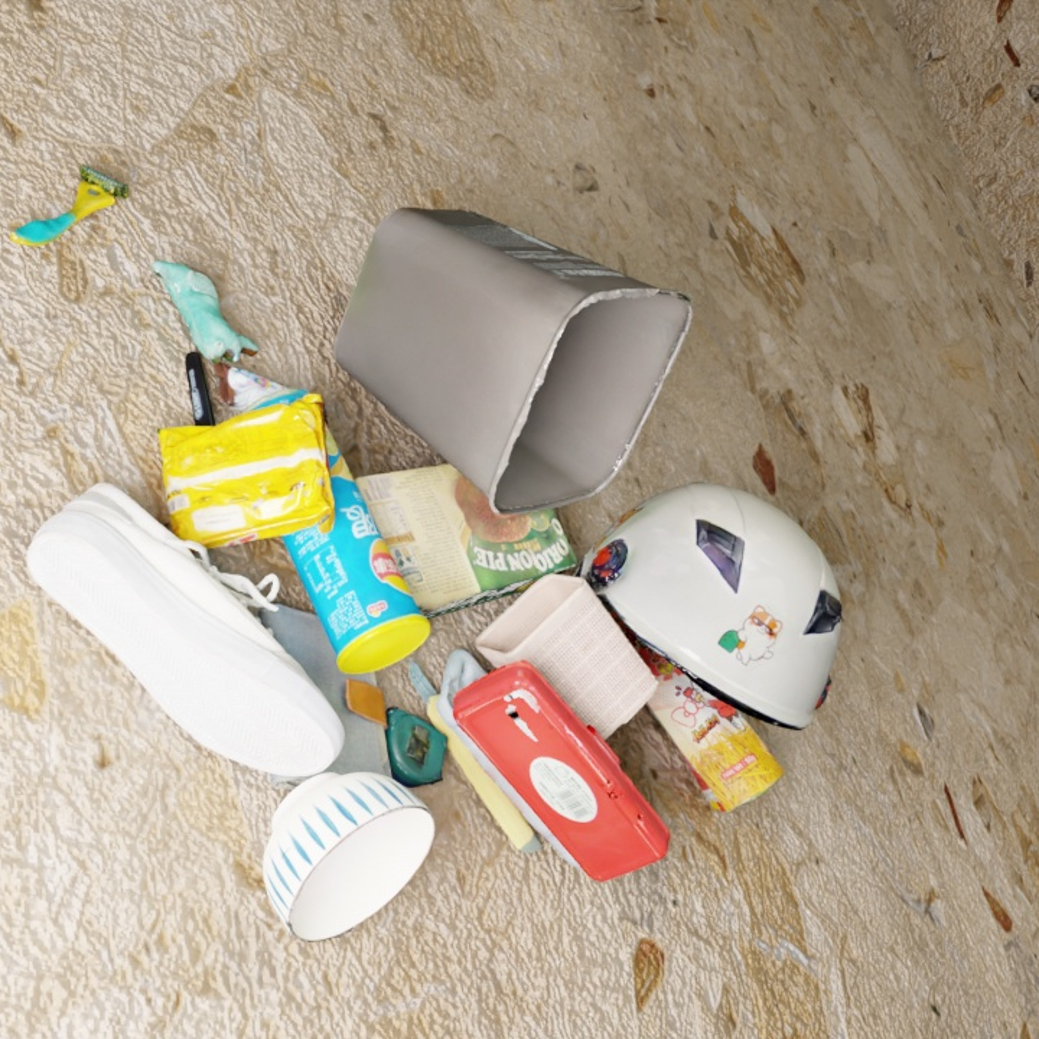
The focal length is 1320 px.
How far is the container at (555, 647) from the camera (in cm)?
106.9
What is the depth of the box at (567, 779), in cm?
103.3
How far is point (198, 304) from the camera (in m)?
1.028
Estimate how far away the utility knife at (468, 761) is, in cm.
103.3
